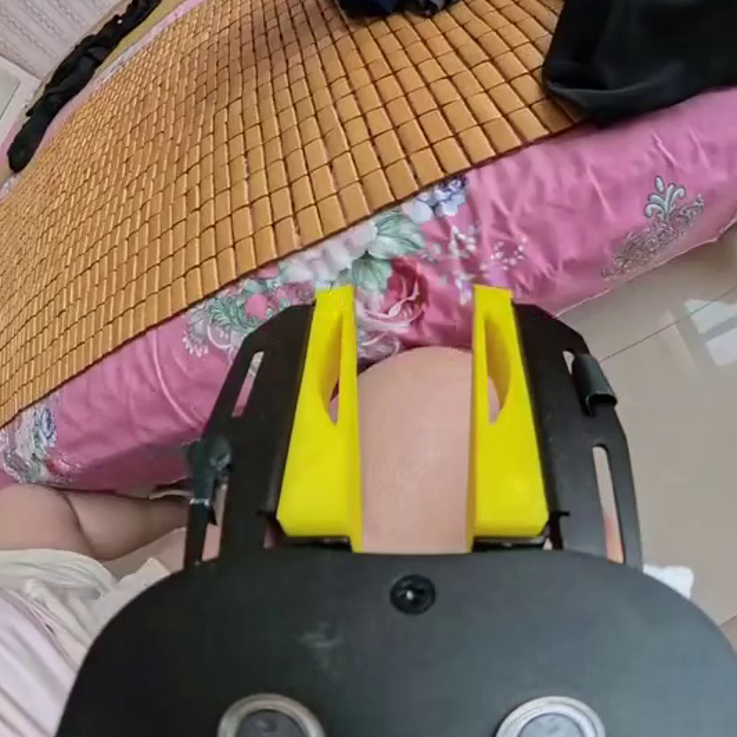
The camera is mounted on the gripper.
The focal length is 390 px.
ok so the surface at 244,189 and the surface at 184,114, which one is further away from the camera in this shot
The surface at 184,114

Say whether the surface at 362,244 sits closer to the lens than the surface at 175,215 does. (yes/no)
Yes

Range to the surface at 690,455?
Approx. 58.9 cm

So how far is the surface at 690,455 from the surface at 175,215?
Approx. 95.6 cm

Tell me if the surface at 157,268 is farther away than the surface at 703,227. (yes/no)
Yes

